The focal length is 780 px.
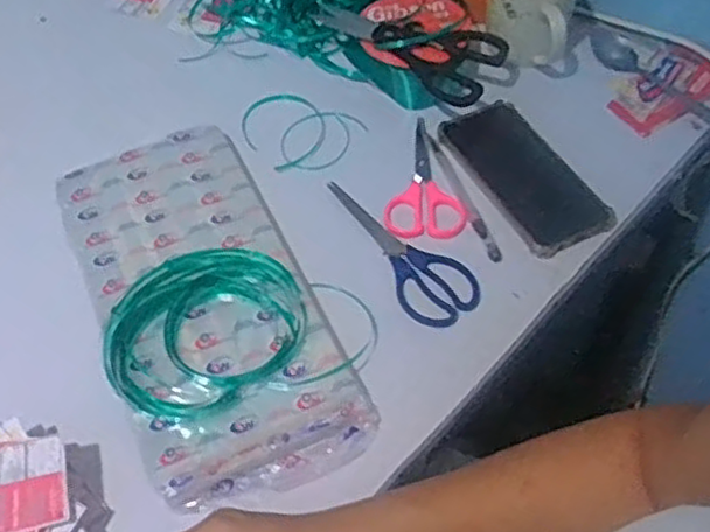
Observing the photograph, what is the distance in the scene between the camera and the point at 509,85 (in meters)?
0.763

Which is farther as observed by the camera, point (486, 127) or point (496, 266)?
point (486, 127)

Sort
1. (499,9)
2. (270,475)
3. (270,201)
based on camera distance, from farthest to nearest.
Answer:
(499,9) > (270,201) > (270,475)

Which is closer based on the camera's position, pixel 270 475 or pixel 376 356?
pixel 270 475

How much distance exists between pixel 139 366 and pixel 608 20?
0.596 m

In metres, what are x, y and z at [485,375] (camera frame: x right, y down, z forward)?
(0.097, 0.081, 0.582)

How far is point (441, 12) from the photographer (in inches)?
30.52

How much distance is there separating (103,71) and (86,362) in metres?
0.343

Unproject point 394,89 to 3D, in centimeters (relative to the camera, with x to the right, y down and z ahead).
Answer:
(3.8, -17.3, 76.4)

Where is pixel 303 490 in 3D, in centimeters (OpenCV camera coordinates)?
(-3.6, 15.4, 53.2)

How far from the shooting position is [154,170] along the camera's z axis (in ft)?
2.240

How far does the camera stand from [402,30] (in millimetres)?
750

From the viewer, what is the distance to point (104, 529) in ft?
1.682

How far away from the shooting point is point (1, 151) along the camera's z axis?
72.7 cm

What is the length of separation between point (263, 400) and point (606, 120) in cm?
42.6

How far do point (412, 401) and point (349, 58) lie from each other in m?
0.381

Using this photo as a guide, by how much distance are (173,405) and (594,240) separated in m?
0.363

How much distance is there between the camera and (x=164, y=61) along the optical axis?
31.43 inches

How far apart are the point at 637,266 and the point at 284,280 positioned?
54.6 centimetres

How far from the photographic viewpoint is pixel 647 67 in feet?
2.539

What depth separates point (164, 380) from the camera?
0.551 meters

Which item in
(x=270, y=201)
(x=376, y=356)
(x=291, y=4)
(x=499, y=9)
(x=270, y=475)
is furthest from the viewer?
(x=291, y=4)

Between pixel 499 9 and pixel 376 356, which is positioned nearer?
pixel 376 356
